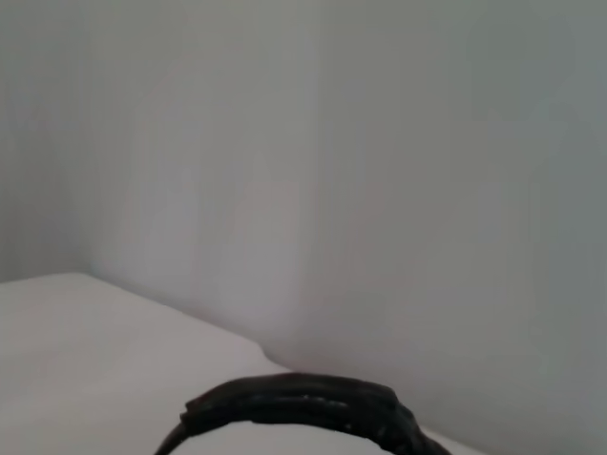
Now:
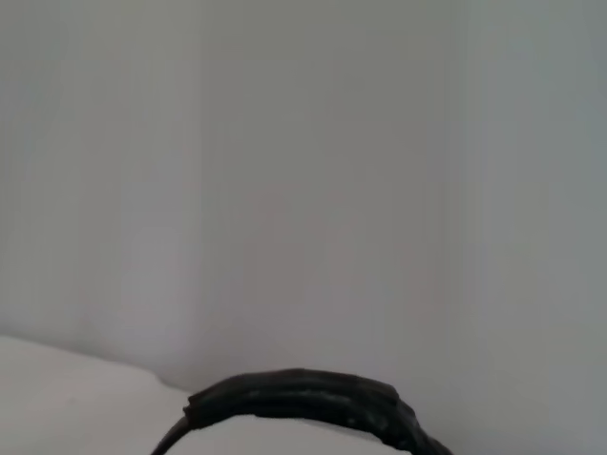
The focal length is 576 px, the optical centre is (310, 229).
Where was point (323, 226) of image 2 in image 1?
[445, 208]
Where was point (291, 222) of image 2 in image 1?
[410, 201]
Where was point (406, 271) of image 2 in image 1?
[542, 266]
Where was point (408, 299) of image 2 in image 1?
[541, 299]
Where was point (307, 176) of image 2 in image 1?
[431, 151]
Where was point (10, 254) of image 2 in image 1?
[133, 212]
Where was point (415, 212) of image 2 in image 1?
[560, 199]
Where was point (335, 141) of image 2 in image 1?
[467, 112]
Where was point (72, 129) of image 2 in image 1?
[191, 91]
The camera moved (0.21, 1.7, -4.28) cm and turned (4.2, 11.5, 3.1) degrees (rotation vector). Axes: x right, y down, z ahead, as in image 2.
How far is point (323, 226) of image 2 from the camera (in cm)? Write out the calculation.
Same point in image 1: (445, 208)
Lens distortion: small
Corrected for the turn = (445, 208) rotated by (-4.2, -11.5, -3.1) degrees = (327, 246)
Shift in y = 246 - 226 = 20 px
Pixels from centre = 246 - 229 = 17 px
Depth = (focal length × move down - pixels from centre × move ahead) / shift = (576 × 1.7 - 17 × (-4.28)) / 20 = (979.2 - (-72.76)) / 20 = 1051.96 / 20 = 52.6 cm
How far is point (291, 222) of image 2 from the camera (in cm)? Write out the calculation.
Same point in image 1: (410, 201)
Lens distortion: small
Corrected for the turn = (410, 201) rotated by (-4.2, -11.5, -3.1) degrees = (293, 241)
Shift in y = 241 - 222 = 19 px
Pixels from centre = 241 - 229 = 12 px
Depth = (focal length × move down - pixels from centre × move ahead) / shift = (576 × 1.7 - 12 × (-4.28)) / 19 = (979.2 - (-51.36)) / 19 = 1030.56 / 19 = 54.2 cm
